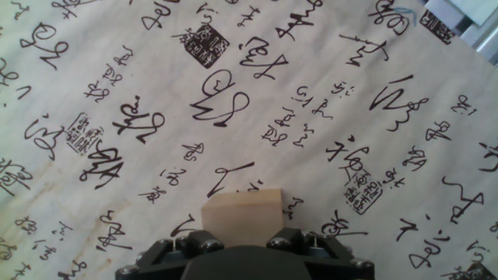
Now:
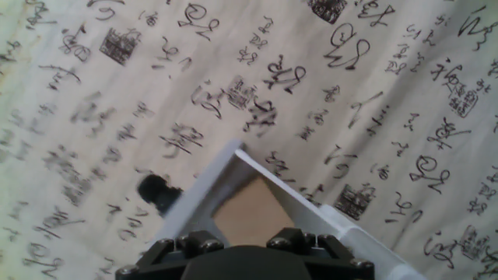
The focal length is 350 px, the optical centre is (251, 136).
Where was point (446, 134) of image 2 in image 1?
out of view
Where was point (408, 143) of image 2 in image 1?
out of view
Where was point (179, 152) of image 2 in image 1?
out of view
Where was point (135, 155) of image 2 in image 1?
out of view
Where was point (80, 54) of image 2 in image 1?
out of view
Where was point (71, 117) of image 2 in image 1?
out of view
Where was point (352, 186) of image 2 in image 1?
out of view
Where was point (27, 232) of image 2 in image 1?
out of view
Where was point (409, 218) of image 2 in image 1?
out of view
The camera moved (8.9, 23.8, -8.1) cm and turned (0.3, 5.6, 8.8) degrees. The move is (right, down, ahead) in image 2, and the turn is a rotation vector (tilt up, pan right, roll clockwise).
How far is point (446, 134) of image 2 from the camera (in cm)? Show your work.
Match in image 1: out of view, so can't triangulate
Depth by eye: about 38.8 cm
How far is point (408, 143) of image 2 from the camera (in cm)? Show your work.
Match in image 1: out of view, so can't triangulate
Depth by eye: about 38.7 cm
